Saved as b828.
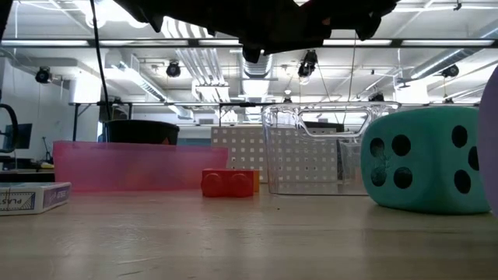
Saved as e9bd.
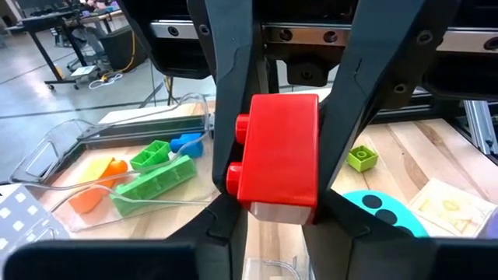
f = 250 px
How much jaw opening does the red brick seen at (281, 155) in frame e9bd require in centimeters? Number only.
2.0
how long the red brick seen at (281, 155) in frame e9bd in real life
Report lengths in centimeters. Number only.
3.8
